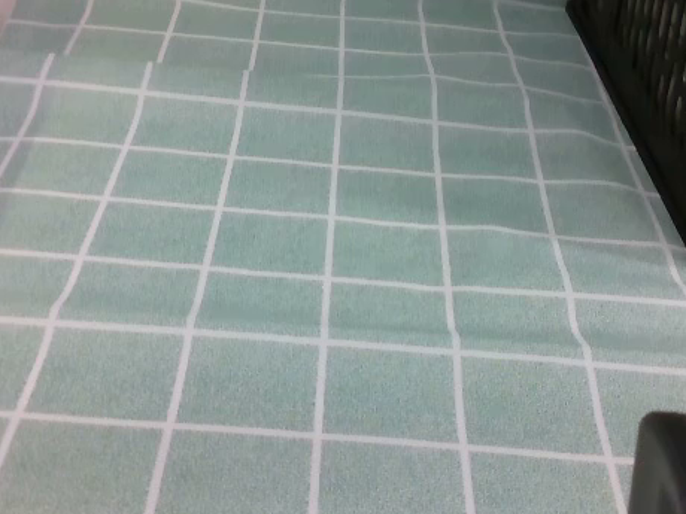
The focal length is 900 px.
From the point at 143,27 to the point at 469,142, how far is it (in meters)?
0.22

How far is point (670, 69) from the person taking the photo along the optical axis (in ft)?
1.59

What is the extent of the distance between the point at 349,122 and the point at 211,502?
256mm

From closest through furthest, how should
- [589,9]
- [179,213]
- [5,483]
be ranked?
[5,483] → [179,213] → [589,9]

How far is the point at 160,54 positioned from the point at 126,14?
0.174ft

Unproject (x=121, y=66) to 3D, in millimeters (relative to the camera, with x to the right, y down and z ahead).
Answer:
(-127, -110, 525)

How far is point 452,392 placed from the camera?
0.36 m

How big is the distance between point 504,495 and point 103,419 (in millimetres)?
150

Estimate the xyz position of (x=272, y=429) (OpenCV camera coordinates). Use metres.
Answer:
(-0.027, 0.065, 0.343)

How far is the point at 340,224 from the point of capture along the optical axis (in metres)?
0.44

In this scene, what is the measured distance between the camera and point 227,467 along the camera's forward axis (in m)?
0.33

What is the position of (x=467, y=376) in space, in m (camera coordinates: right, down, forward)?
(0.051, 0.049, 0.373)

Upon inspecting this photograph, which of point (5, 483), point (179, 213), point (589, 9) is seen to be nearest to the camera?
point (5, 483)

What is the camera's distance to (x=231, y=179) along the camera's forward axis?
1.503 feet

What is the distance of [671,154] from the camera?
478 mm

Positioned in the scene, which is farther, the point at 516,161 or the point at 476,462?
the point at 516,161

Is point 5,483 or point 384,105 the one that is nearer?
point 5,483

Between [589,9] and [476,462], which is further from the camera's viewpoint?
[589,9]

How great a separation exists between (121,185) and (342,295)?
0.13m

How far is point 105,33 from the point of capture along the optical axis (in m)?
0.56

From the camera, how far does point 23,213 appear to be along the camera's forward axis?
0.42 metres

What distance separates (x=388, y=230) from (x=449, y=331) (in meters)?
0.07

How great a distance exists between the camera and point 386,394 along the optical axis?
14.19 inches
